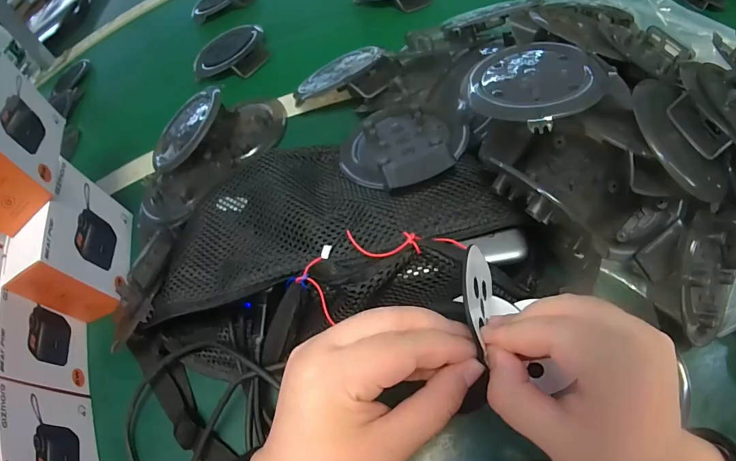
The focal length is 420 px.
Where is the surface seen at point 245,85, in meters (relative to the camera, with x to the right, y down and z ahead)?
(-0.136, -0.160, 0.427)

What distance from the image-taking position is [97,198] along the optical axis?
0.317m

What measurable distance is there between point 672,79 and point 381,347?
0.885ft

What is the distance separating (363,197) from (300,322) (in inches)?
3.37

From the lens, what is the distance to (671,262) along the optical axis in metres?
0.212

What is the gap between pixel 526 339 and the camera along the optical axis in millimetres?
156

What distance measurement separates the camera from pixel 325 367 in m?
0.151

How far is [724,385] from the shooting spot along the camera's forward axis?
0.204 meters

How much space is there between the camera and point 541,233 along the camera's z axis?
235mm

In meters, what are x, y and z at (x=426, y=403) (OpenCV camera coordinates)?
(0.023, 0.070, 0.161)

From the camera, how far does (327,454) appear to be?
0.144 metres

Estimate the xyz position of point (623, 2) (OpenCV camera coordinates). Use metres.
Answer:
(0.232, -0.239, 0.313)

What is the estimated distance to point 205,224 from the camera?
27.7cm

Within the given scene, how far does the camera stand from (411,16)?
49.4cm

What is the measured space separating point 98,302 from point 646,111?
0.428m
